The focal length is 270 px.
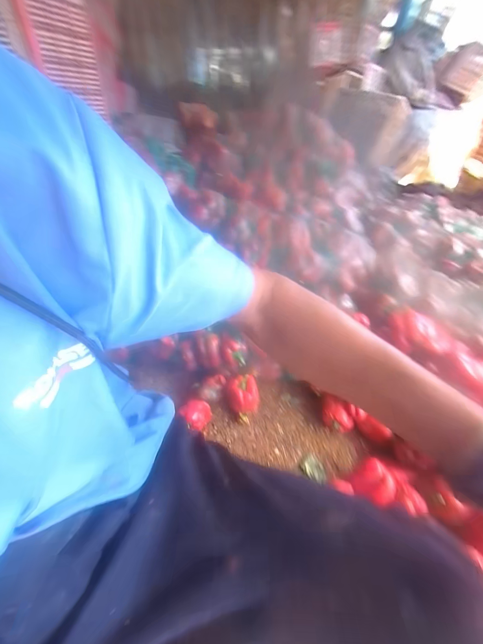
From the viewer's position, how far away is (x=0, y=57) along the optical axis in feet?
0.409

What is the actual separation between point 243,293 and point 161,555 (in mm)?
270

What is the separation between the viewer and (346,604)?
20.8 centimetres

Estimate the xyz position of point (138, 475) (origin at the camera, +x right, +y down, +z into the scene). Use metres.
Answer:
(-0.116, 0.172, 0.304)

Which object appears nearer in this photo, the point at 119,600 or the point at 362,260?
the point at 119,600

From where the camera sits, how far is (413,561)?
0.211 meters

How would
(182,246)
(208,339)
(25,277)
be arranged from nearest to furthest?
(25,277) < (182,246) < (208,339)

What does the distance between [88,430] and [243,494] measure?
171 millimetres

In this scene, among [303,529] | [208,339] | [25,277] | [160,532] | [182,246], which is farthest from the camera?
[208,339]

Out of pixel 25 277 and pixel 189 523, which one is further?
pixel 189 523

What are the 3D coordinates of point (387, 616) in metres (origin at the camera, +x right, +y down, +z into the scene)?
(0.107, 0.215, 0.198)

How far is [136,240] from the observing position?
19.2 cm

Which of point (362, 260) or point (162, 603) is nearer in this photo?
point (162, 603)

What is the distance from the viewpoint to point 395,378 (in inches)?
8.25

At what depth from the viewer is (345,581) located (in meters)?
0.217

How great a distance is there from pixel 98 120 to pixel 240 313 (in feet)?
0.628

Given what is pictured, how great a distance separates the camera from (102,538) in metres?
0.269

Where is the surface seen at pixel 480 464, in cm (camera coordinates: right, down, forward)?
(14.9, 8.9, 16.9)

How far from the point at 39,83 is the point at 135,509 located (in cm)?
35.9

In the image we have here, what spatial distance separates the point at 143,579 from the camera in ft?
0.868

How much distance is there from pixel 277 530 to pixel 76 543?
0.194 m

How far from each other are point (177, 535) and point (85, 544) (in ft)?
0.285

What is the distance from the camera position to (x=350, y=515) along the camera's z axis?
25.2cm
